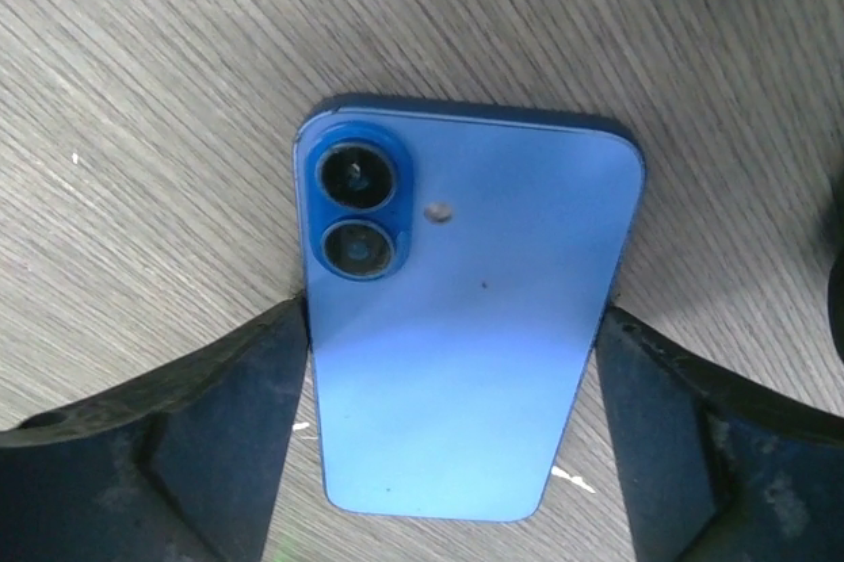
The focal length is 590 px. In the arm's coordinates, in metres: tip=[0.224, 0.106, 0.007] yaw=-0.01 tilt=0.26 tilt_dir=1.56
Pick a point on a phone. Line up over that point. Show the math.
Phone: pixel (466, 327)
Spot straight below the gripper: (448, 313)
Offset right in the picture ≈ 0.004 m
Offset up in the picture ≈ 0.003 m
Picture right, in the arm's axes = (cos(yaw), sin(yaw)) = (cos(-0.01), sin(-0.01)) = (1.000, -0.010)
Picture up, in the arm's axes = (-sin(yaw), cos(yaw)) = (0.010, 1.000)
Move = offset right * picture right + offset up * picture up = 0.004 * (1.000, -0.010) + 0.003 * (0.010, 1.000) = (0.004, 0.003) m
Goal = tip + move = (0.224, 0.106) + (0.004, 0.003) = (0.228, 0.109) m
Distance to move = sqrt(0.004^2 + 0.003^2) = 0.005 m
Lined up before moving (within 0.02 m)? 0.005 < 0.02, so yes
